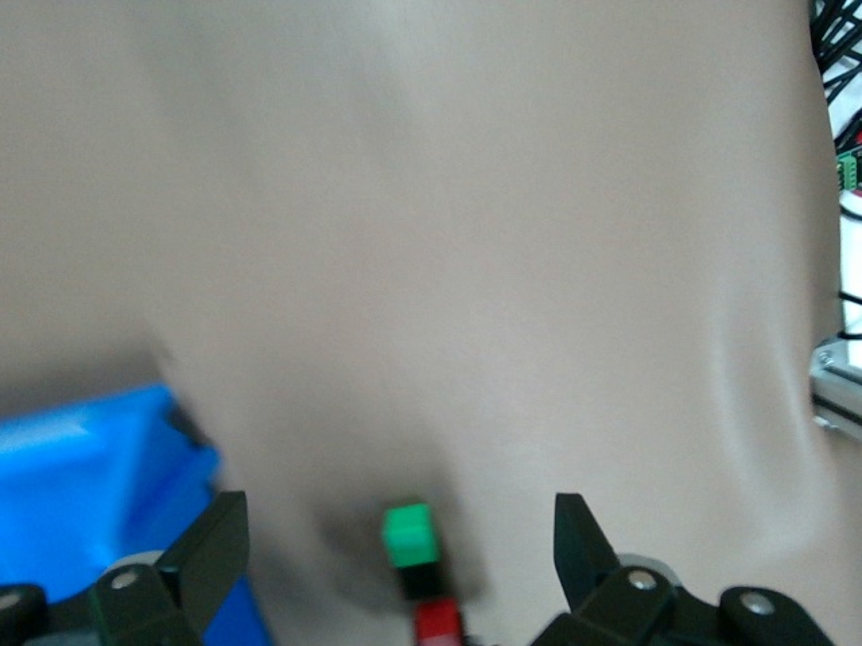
Point to a green cube, then give the depth in inches. Not visible? Then just say "absent".
=> [410, 534], 16.1 inches
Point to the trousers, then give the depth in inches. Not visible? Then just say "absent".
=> absent
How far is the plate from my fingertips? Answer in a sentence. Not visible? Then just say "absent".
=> absent
